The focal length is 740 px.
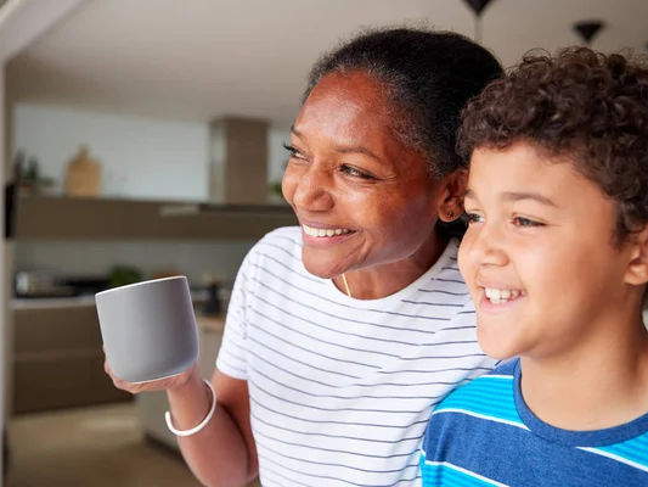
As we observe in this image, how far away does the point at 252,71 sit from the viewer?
5257 mm

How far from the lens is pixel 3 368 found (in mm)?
3883

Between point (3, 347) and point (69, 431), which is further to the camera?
point (69, 431)

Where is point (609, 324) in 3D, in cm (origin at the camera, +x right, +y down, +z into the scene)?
(27, 8, 71)

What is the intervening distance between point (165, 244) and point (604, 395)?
23.1 ft

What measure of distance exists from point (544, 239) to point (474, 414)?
0.85 ft

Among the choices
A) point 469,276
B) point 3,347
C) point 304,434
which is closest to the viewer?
point 469,276

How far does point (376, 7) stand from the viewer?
392 centimetres

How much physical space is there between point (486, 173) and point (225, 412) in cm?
64

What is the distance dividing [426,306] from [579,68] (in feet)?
1.33

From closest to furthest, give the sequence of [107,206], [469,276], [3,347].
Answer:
[469,276]
[3,347]
[107,206]

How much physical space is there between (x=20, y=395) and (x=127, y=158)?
2530 mm

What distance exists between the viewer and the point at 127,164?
24.2 feet

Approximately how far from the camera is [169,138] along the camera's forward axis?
7.61 m

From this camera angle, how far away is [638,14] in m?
4.05

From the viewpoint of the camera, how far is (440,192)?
91cm

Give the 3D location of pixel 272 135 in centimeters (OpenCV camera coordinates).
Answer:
(-57, -120, 820)

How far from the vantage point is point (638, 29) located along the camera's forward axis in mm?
4345

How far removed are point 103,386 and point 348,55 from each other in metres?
6.01

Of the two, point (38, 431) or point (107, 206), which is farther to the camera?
point (107, 206)

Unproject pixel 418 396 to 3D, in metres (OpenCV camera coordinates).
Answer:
(0.12, 0.19, 0.93)

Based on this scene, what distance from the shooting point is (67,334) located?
6256mm

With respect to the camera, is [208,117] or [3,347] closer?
[3,347]
